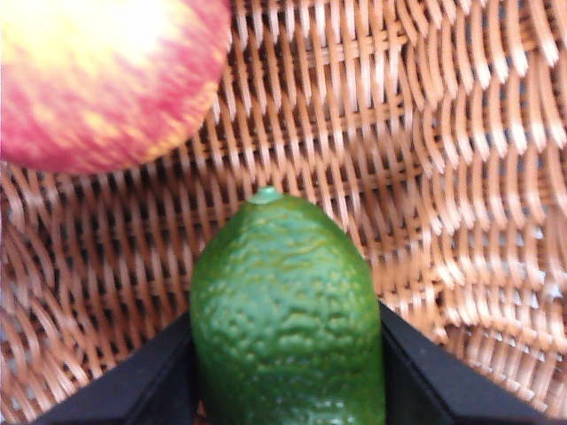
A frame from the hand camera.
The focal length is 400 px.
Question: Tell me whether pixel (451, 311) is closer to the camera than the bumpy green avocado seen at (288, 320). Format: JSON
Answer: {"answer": false}

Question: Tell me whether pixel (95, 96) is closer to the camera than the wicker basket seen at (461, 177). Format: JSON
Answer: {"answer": true}

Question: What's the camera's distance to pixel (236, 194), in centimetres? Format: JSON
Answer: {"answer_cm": 14.3}

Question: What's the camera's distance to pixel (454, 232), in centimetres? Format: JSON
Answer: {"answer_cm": 14.1}

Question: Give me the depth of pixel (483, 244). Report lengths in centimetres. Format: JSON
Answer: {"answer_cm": 13.1}

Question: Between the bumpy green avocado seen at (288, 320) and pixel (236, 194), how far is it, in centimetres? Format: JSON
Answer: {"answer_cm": 6.9}

